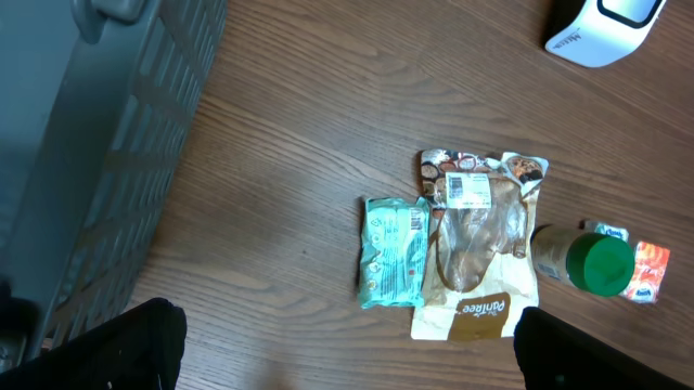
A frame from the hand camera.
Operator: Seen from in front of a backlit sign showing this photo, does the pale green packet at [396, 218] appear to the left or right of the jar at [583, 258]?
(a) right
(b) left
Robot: b
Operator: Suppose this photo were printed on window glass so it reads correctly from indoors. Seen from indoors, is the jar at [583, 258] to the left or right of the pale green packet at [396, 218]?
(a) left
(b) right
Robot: b
